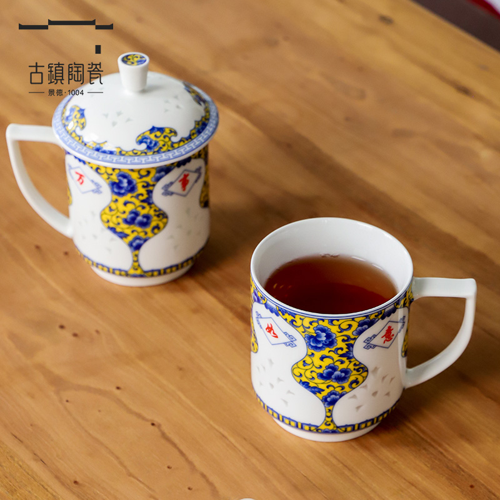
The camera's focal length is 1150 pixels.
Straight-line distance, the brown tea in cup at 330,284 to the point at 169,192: one hundred thirteen millimetres.
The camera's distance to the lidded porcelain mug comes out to six hundred thirty-seven millimetres.
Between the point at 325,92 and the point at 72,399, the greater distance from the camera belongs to the point at 325,92.
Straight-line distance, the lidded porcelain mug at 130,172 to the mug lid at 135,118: thirty millimetres.
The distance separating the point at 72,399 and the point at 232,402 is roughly eighty-seven millimetres.
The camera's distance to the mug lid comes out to six hundred thirty-six millimetres.
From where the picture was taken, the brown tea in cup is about six hundred six millimetres away.
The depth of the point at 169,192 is six hundred fifty-four millimetres.
